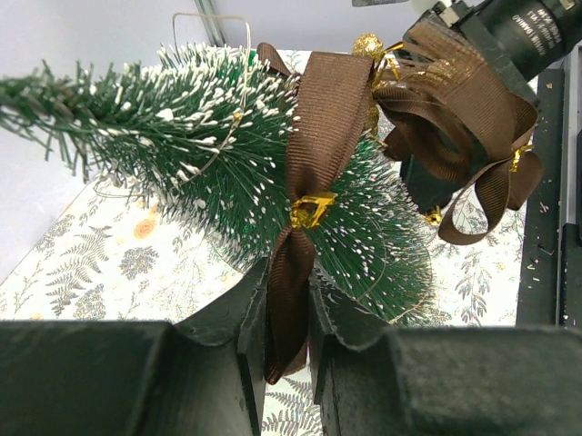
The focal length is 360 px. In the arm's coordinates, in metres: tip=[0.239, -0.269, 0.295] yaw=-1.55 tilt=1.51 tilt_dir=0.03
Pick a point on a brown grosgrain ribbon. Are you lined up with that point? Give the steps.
Brown grosgrain ribbon: at (336, 81)
Spot straight below the gripper: (287, 267)
Error right in the image ~ 0.028 m
Error up in the image ~ 0.023 m
Image right, in the arm's axes = (cos(yaw), sin(yaw)) = (cos(-1.55), sin(-1.55)) = (0.021, -1.000)
Image up, in the arm's axes = (-sin(yaw), cos(yaw)) = (1.000, 0.021)
Move = error right * image right + error up * image up = 0.028 * (0.021, -1.000) + 0.023 * (1.000, 0.021) = (0.024, -0.028) m
Goal = tip + move = (0.239, -0.269) + (0.024, -0.028) = (0.263, -0.297) m
Distance to move = sqrt(0.024**2 + (-0.028)**2) = 0.037 m
Lined up (within 0.02 m)? 0.037 >= 0.02, so no
